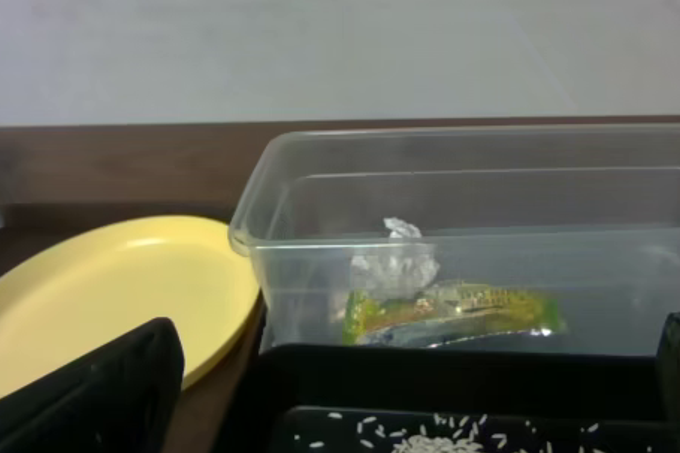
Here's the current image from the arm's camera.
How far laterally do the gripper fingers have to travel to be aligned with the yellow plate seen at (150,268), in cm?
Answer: Left: 20.0 cm.
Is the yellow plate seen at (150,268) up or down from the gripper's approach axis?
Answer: Down.
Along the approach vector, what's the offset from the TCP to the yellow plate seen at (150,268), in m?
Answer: Approximately 0.235 m.
